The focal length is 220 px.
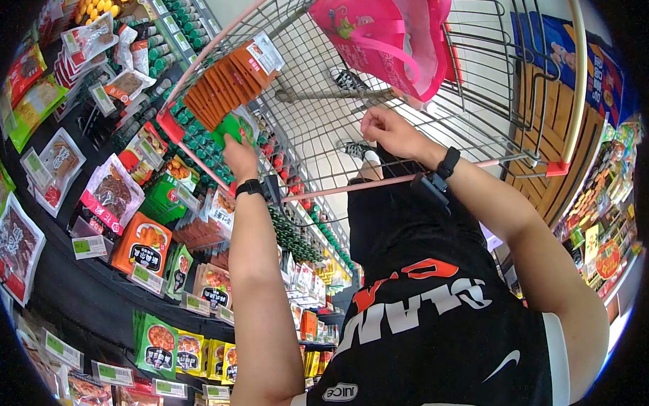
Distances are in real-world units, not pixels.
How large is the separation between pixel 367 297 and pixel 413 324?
0.128 meters

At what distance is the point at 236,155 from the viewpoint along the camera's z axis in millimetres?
472

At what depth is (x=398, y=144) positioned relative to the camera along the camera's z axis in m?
0.338

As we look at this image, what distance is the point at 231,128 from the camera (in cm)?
50.7

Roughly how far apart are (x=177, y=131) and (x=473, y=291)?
60.7 cm

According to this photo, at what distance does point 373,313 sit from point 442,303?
0.106 meters

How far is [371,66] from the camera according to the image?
1.357 ft

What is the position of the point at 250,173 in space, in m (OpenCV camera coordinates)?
(-0.166, -0.065, 0.465)

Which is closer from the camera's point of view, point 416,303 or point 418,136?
point 416,303

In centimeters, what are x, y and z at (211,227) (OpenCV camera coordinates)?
(-38.2, 8.6, 66.9)

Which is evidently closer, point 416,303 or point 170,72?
point 416,303

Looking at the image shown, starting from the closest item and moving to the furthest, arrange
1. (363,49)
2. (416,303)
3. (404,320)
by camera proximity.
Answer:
1. (404,320)
2. (416,303)
3. (363,49)

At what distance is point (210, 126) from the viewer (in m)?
0.494

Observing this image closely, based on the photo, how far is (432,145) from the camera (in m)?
0.318

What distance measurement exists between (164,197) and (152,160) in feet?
0.626

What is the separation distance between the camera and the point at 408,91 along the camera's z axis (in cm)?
39.4

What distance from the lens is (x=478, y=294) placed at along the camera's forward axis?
0.688 ft

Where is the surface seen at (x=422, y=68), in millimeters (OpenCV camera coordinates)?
(230, -306, 393)

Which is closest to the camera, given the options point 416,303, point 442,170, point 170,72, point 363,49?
point 416,303

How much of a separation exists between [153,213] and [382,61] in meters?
0.839

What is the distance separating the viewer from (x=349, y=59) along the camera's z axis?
0.446 m

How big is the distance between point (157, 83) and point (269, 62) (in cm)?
45.9
